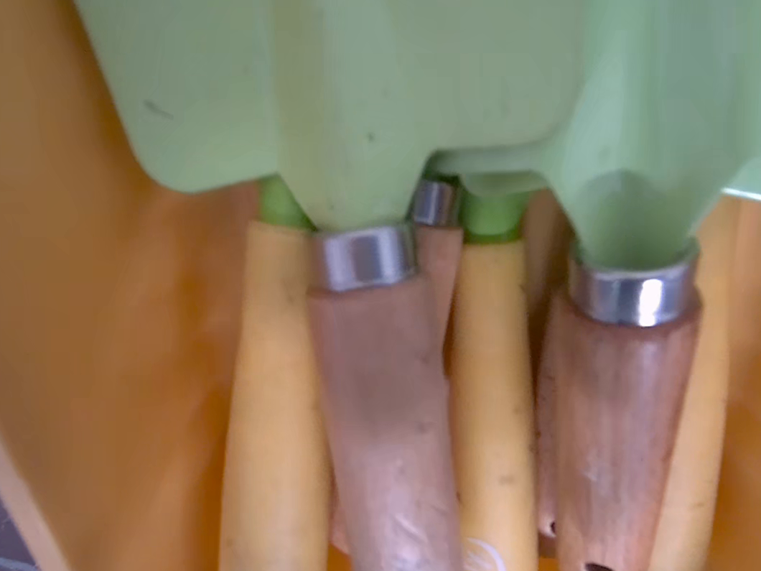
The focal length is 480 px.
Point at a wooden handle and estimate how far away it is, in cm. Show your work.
Location: (383, 392)
Endpoints: (338, 491), (453, 476)
Size in pixels = sqrt((453 - 338)^2 + (491 - 476)^2) = 116 px
True size ≈ 2.1 cm
Depth = focal length * true size / size in pixels = 480 * 2.1 / 116 = 8.7 cm
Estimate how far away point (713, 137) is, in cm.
6.5
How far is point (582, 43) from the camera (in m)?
0.062
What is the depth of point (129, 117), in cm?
7.7
